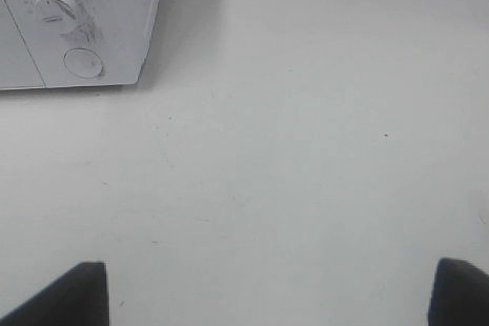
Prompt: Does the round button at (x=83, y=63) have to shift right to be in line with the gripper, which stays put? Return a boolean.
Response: true

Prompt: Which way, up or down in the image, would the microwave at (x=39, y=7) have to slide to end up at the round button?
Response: down

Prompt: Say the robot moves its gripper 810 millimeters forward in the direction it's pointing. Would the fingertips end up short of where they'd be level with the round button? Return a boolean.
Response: false

